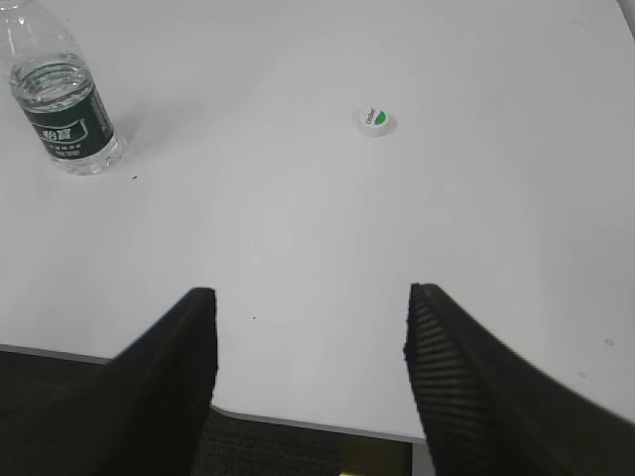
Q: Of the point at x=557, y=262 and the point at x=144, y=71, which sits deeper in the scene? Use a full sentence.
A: Comparing how far the point at x=557, y=262 and the point at x=144, y=71 are from the camera, the farther is the point at x=144, y=71.
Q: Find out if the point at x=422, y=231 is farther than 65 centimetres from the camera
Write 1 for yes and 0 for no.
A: 0
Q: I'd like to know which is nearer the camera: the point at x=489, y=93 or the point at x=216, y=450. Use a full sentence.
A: Of the point at x=489, y=93 and the point at x=216, y=450, the camera is closer to the point at x=489, y=93.
